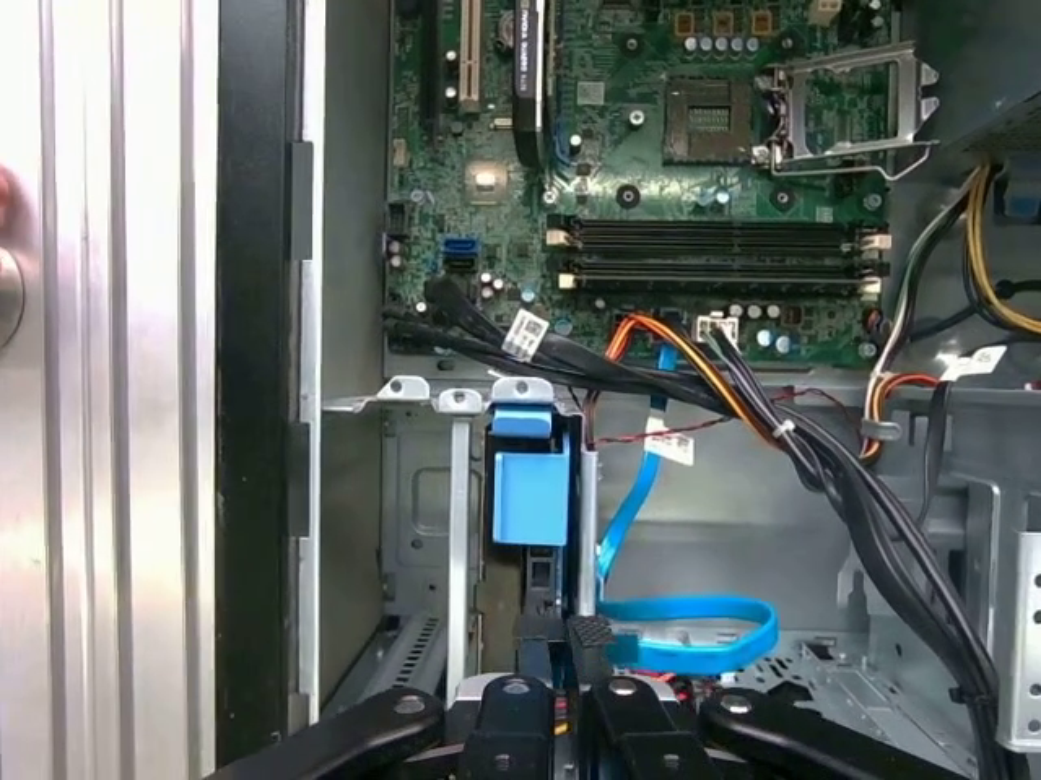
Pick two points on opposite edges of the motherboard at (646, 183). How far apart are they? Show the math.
True span ≈ 24.2 cm
Endpoints: (389, 183), (885, 183)
Span in the image = 885 - 389 = 496 px
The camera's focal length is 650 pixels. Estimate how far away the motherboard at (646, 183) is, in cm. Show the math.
Distance from the camera = focal length · true span / span in the image = 650 · 24.2 / 496 = 31.7 cm
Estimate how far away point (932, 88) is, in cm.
28.5
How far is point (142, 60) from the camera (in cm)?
34.9
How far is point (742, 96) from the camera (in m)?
0.31
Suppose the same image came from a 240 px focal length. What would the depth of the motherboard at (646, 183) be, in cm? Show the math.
Distance from the camera = focal length · true span / span in the image = 240 · 24.2 / 496 = 11.7 cm
